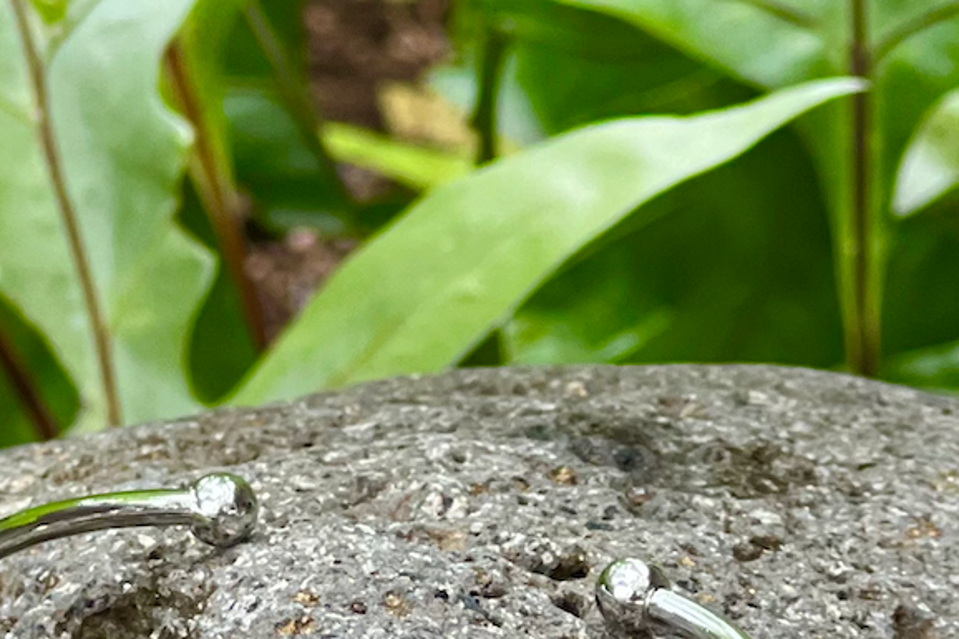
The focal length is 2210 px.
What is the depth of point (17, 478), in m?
0.213
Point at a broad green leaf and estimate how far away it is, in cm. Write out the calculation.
Location: (498, 243)
Opposite edges: (234, 397), (856, 83)
Span in pixels = √((856 - 234)² + (397 - 83)²) = 697 px
Physical span ≈ 7.6 cm
Depth = focal length · physical span / span in pixels = 2210 · 7.6 / 697 = 24.1 cm
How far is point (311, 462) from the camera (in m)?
0.206
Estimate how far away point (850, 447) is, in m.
0.207
